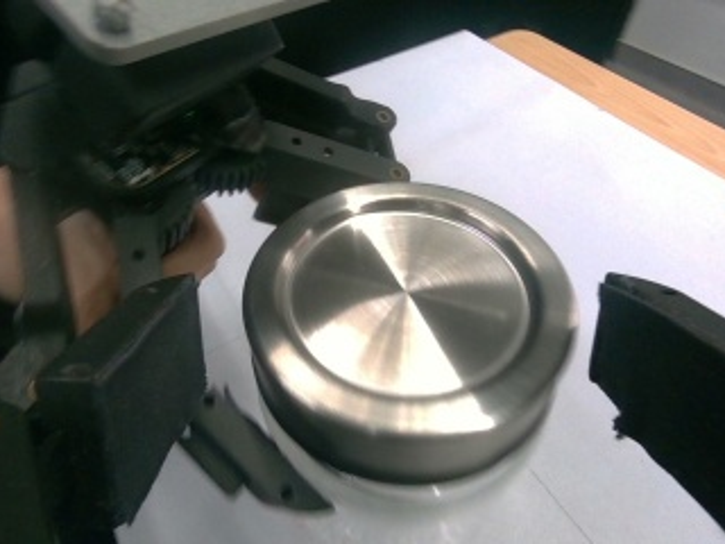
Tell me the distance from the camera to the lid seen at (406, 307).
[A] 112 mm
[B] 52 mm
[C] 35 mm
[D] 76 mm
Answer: A
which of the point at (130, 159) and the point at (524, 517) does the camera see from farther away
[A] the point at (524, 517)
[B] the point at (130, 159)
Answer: A
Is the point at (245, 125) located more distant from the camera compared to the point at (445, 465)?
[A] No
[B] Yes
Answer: B
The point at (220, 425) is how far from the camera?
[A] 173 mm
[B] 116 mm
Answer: B
